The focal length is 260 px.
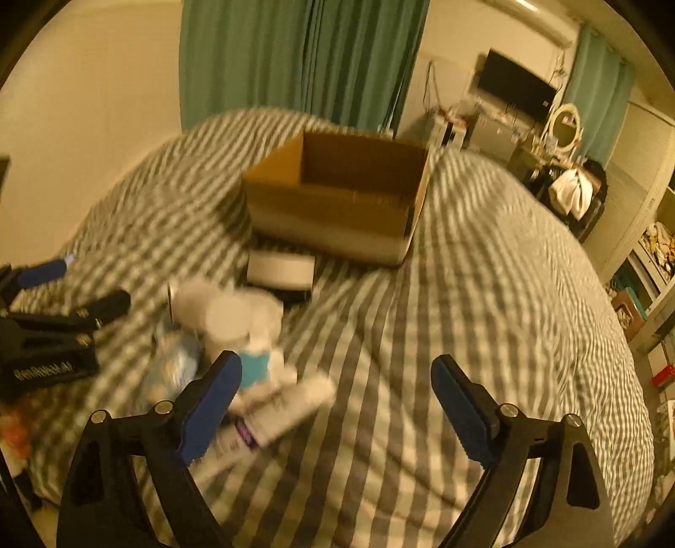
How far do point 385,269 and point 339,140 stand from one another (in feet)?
0.806

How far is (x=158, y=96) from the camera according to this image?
0.545m

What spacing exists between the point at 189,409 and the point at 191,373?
10.4cm

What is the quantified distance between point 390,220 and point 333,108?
7.725 ft

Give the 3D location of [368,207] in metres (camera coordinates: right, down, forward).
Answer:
(0.034, -0.080, 0.268)

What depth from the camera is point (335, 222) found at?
297 mm

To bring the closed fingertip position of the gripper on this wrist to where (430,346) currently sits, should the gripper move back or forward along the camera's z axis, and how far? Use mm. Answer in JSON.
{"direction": "forward", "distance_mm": 49}

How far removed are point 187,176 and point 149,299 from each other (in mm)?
234

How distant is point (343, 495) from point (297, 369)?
9.5cm

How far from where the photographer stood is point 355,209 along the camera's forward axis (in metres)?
0.275

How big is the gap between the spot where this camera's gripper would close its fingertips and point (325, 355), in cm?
6.1

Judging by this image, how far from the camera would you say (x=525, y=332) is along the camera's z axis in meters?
0.172

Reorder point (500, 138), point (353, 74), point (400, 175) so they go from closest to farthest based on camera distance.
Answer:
point (400, 175)
point (500, 138)
point (353, 74)

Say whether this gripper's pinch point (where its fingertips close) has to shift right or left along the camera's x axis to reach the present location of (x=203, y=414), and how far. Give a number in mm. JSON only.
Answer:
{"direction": "left", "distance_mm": 45}

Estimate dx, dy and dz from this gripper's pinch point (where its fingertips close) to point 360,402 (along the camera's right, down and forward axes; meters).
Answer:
(0.014, 0.037, 0.018)

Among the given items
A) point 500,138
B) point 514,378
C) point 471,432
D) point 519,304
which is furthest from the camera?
point 500,138

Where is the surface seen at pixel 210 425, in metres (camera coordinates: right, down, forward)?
(-0.043, 0.049, 0.072)

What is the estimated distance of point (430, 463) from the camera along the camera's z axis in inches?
4.50

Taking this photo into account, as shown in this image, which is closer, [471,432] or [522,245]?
[471,432]

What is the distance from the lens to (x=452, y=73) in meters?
1.515

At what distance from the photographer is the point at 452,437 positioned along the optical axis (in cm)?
12.6

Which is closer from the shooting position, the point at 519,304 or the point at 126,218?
the point at 519,304

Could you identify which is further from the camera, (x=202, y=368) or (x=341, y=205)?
(x=341, y=205)

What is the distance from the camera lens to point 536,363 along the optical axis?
152 mm

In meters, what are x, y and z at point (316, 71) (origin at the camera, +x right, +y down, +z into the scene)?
(-0.186, -1.894, 1.764)

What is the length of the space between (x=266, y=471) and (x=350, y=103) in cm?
255.2

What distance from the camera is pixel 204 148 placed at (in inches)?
16.12
